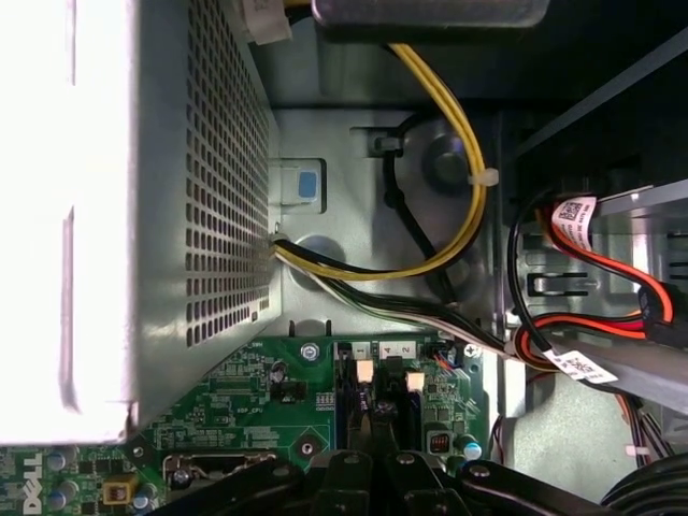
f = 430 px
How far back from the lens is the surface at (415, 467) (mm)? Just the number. 105
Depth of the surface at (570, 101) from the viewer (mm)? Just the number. 190
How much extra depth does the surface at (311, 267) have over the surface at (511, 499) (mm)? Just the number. 83
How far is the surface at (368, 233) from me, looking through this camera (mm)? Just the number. 205
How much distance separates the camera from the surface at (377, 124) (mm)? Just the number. 207
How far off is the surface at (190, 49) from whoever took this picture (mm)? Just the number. 73
